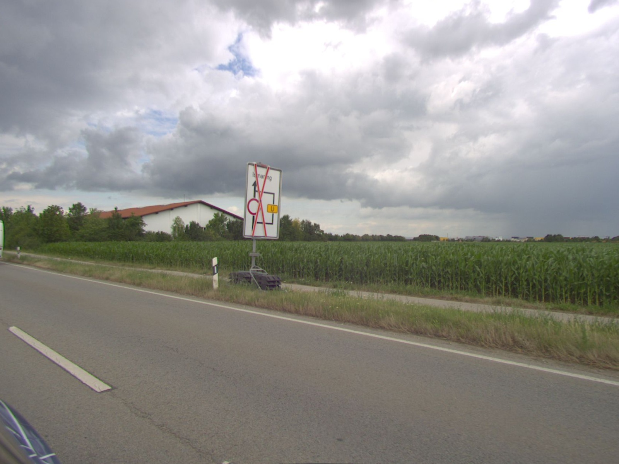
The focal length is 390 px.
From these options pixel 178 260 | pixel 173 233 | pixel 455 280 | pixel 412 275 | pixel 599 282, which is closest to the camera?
pixel 599 282

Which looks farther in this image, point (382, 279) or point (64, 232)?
point (64, 232)

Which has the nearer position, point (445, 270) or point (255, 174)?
point (255, 174)

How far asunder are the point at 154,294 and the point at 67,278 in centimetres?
784

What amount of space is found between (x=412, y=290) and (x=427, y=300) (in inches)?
104

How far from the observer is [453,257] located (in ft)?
43.4

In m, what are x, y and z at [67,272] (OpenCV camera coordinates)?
(-11.48, 1.84, 18.70)

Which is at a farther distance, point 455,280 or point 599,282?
point 455,280

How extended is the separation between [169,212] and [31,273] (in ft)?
200

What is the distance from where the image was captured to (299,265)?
17.9 m

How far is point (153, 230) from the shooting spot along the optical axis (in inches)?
3049

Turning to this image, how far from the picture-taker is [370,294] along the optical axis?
531 inches

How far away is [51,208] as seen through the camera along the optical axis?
191ft

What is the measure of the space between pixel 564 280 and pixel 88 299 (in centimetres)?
1309

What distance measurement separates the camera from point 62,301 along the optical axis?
32.7 feet

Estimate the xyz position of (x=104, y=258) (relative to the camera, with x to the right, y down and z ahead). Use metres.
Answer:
(-17.68, 2.20, 33.99)

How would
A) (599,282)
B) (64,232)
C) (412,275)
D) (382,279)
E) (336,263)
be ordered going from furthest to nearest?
(64,232) → (336,263) → (382,279) → (412,275) → (599,282)

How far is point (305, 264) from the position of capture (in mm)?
17593

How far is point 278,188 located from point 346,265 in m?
8.30

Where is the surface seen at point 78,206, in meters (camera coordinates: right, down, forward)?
(-39.46, -4.29, 67.29)

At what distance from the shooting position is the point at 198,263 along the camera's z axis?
77.0 feet

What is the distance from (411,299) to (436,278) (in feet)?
5.60

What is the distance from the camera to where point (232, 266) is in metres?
21.4
